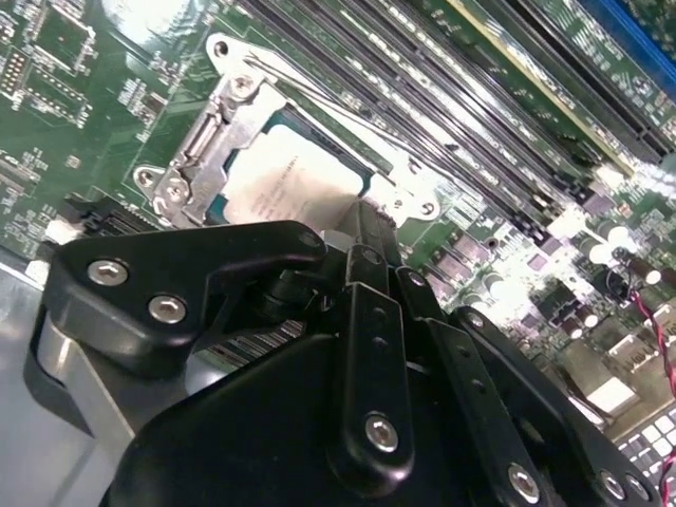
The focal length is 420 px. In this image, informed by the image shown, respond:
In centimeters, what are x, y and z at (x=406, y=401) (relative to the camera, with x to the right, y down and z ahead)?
(1.2, 2.7, 7.4)

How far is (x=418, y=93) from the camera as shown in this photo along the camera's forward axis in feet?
0.484

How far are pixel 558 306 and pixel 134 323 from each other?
16.6cm

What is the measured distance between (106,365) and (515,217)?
0.486 feet

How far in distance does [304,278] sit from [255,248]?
0.017m

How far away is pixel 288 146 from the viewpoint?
0.488 feet

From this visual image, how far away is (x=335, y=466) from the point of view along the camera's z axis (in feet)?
0.206

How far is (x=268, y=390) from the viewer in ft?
0.235

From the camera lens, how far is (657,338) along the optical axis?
15.7 cm

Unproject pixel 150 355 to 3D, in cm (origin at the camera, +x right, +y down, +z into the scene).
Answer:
(-3.1, 1.7, 6.9)

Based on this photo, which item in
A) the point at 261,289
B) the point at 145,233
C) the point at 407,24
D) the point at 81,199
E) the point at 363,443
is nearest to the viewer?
the point at 363,443

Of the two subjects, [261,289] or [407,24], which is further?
[407,24]

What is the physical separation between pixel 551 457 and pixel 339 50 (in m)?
0.133

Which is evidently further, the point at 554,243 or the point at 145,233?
the point at 554,243

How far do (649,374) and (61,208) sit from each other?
0.240 meters

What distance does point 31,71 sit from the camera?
0.477ft

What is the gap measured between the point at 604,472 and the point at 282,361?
68 millimetres

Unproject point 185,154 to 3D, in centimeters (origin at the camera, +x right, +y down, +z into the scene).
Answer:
(-5.5, -3.5, 15.2)

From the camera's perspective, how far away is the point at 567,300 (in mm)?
173

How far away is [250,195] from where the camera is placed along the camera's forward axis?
15.6 centimetres

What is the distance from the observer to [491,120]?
0.498 ft

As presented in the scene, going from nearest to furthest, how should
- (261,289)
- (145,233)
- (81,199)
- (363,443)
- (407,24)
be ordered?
(363,443) → (145,233) → (261,289) → (407,24) → (81,199)

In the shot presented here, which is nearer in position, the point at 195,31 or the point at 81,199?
the point at 195,31
